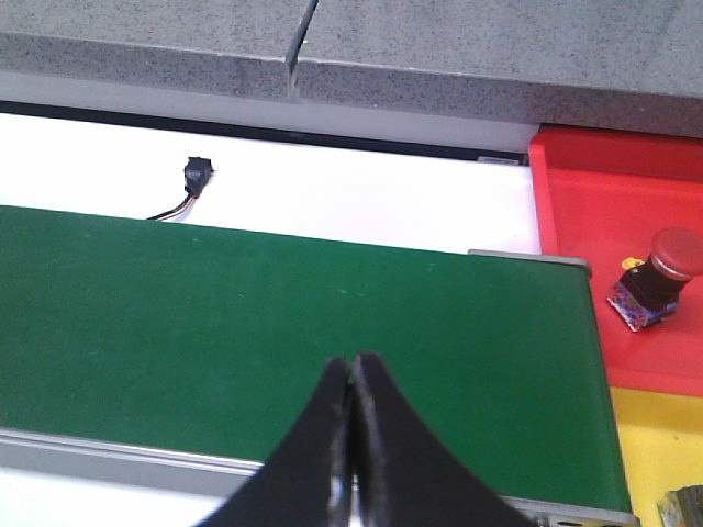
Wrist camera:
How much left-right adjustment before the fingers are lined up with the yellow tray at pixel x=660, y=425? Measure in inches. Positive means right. 7.7
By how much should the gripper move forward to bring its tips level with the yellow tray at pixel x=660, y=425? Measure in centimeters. 19.1
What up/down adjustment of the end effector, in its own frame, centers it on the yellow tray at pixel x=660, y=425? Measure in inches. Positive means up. -6.1
